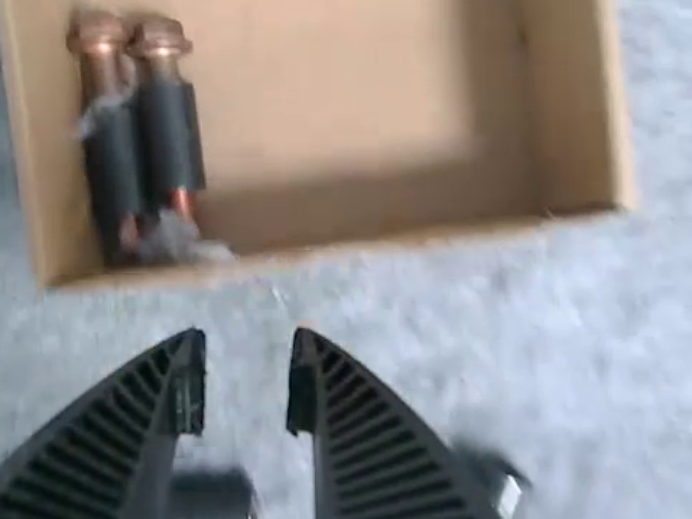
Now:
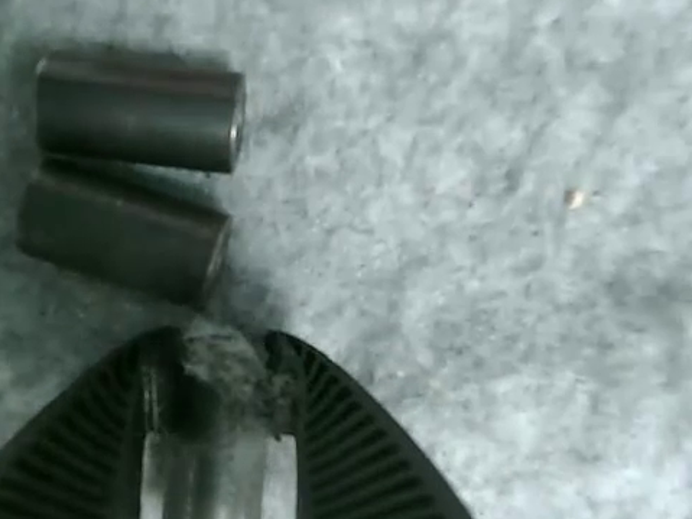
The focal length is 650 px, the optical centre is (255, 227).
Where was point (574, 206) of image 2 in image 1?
hidden
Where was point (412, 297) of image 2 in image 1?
out of view
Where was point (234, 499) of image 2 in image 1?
out of view
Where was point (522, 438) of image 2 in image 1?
out of view
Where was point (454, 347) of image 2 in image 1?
out of view
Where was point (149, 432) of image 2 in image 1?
on the gripper
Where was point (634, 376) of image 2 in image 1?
out of view
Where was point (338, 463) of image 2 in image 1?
on the gripper
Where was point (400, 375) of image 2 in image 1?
out of view
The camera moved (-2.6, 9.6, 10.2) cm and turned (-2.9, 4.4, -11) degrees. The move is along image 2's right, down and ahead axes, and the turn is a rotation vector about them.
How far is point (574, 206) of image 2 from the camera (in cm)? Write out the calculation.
Same point in image 1: hidden, so can't triangulate
Estimated depth: about 11.8 cm
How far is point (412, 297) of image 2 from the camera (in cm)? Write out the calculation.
Same point in image 1: out of view, so can't triangulate
Estimated depth: about 11.8 cm
